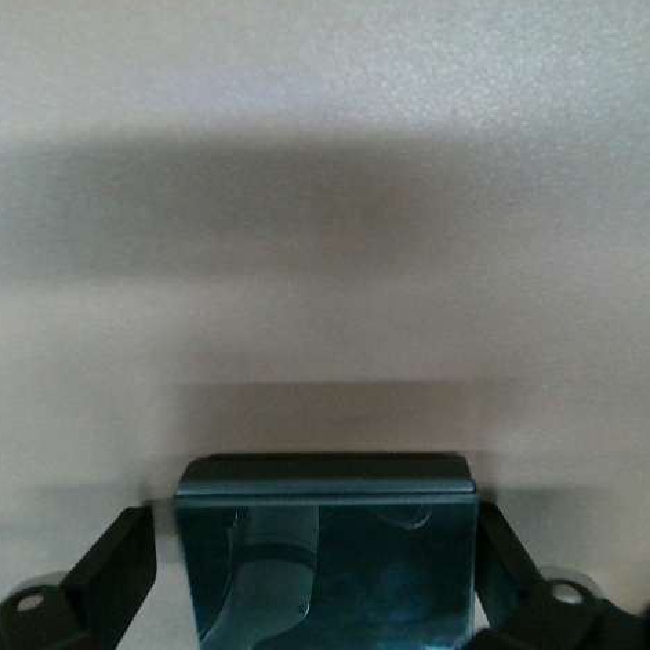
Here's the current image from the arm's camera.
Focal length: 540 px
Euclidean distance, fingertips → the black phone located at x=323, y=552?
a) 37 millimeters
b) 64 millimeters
a) 37 millimeters

